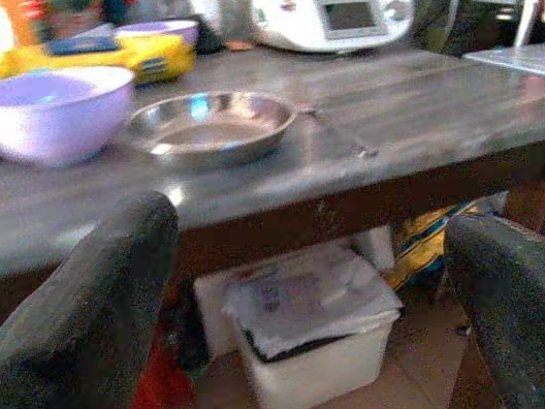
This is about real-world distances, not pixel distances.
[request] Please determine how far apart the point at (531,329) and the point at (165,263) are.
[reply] 7.3 centimetres
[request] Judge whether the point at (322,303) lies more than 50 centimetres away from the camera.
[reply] Yes
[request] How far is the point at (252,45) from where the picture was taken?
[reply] 81.5 centimetres
